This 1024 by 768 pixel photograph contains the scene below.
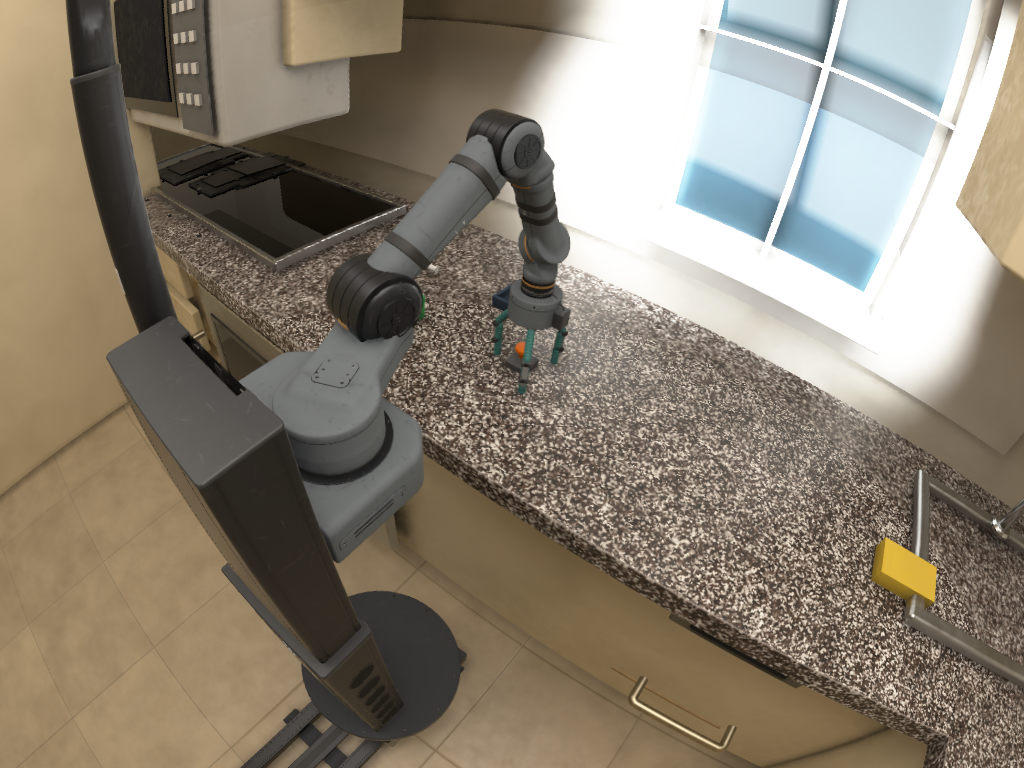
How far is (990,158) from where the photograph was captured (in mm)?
534

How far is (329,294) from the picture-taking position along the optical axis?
2.075ft

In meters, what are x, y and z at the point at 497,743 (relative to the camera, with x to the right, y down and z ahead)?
(-0.043, 1.066, 1.232)

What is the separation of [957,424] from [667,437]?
1.013 meters

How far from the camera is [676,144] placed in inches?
46.91

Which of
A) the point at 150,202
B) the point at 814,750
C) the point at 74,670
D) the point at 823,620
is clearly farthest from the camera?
the point at 150,202

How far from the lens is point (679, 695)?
1130 mm

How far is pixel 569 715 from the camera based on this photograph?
1.314 m

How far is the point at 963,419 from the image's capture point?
104.0 centimetres

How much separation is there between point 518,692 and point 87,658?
59.86 inches

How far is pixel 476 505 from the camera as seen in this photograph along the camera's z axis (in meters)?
1.181

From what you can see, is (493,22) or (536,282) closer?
(536,282)

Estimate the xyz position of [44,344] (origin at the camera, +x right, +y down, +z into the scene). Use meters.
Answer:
(-1.985, -0.168, 1.482)

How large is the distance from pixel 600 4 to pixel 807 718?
1.921 meters

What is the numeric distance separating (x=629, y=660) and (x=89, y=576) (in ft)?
6.339

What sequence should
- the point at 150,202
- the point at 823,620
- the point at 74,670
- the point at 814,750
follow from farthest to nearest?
the point at 150,202
the point at 74,670
the point at 814,750
the point at 823,620

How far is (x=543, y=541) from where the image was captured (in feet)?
3.571

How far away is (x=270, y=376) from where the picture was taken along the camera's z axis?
0.678 meters

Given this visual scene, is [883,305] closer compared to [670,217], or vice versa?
[883,305]

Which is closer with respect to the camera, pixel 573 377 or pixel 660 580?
pixel 660 580

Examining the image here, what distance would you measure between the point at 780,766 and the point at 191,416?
1.661 metres

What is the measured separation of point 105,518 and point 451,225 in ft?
6.468

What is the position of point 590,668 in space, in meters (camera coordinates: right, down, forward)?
(0.236, 0.856, 1.338)
